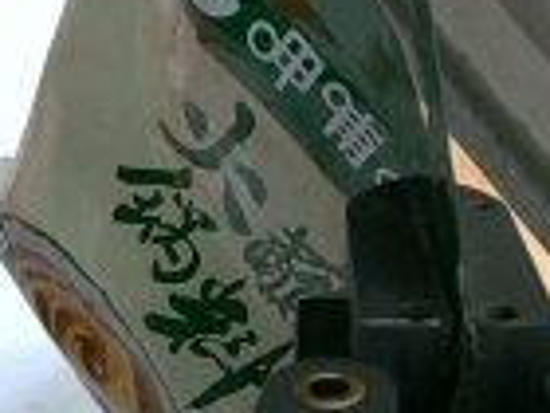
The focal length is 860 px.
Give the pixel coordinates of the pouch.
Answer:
(202, 119)

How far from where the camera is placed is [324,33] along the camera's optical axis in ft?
0.361

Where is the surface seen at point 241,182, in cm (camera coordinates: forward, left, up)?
(14.2, 0.5, 0.4)

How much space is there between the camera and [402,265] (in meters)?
0.091

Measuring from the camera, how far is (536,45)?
1.648 m

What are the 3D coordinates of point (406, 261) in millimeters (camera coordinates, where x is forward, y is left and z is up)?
(92, -14, -6)

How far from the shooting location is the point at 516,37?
1.630 meters

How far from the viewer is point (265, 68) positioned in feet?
0.400

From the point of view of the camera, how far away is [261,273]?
0.495 ft

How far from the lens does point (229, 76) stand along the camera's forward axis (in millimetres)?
129

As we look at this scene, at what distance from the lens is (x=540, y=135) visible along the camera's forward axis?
1.533 m
